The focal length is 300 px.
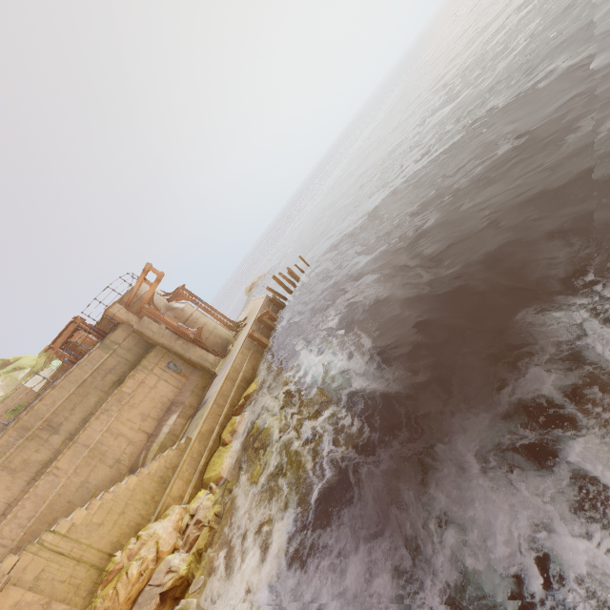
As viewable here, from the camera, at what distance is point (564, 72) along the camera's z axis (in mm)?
11953

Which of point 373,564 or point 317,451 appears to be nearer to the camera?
point 373,564

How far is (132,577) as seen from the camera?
343 inches

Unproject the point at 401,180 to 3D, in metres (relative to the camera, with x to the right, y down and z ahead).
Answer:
(6.81, -8.76, 21.47)

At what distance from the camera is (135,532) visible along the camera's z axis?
9.89 metres

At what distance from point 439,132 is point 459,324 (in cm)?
1895

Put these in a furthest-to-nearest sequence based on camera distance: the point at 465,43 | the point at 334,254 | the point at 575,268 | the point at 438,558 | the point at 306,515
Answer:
the point at 465,43
the point at 334,254
the point at 306,515
the point at 575,268
the point at 438,558

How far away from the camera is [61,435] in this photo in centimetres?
1243

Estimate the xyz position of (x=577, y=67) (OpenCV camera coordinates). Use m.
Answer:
(10.21, -8.92, 11.45)

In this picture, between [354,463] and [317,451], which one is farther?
[317,451]

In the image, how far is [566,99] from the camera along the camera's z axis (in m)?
10.6

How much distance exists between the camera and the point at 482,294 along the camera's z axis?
7969mm

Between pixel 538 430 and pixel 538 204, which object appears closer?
pixel 538 430

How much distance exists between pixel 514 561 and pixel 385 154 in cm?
3616

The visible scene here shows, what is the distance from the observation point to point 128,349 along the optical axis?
16.3 metres

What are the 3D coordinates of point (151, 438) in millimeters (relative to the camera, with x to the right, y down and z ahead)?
(-7164, 6233, 14195)

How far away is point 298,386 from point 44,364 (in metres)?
20.0

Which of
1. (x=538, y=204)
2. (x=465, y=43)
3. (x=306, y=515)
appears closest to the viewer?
(x=306, y=515)

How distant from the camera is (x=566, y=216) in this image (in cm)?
733

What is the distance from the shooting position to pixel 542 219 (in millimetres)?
7918

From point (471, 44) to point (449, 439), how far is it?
146 ft

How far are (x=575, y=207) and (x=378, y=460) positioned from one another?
25.0ft

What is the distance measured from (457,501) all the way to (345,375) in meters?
5.39
